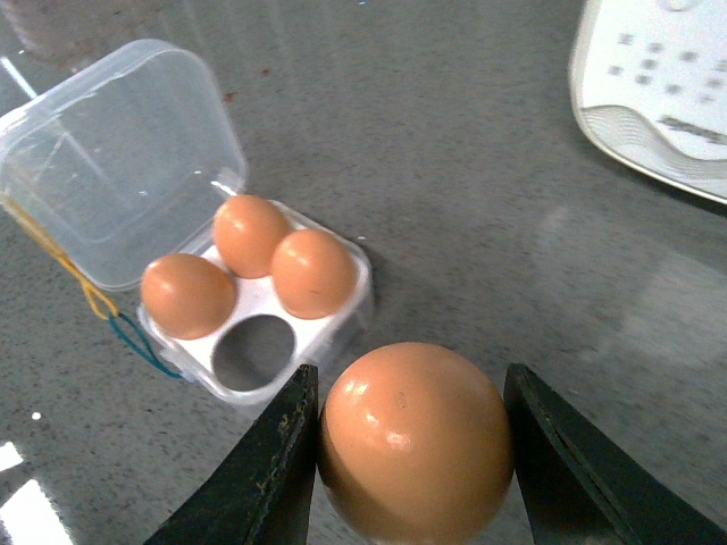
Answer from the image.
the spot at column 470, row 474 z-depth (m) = 0.080
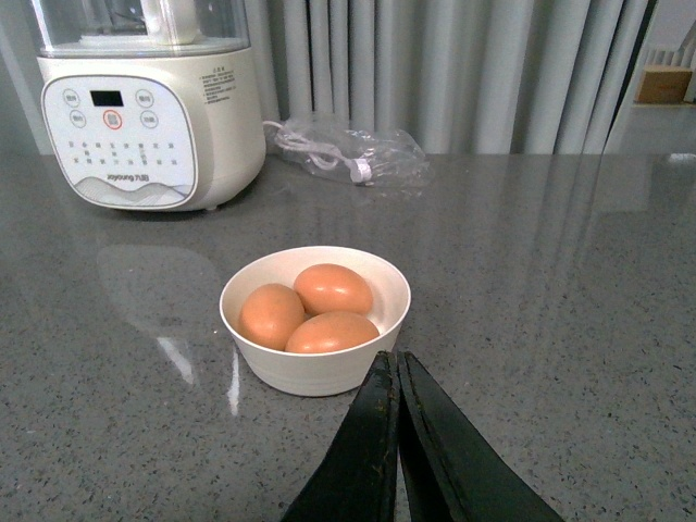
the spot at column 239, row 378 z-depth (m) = 0.273
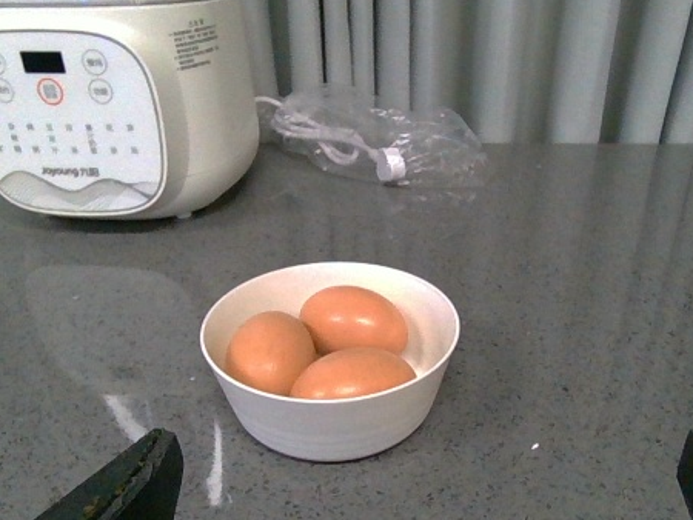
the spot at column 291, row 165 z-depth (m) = 0.658
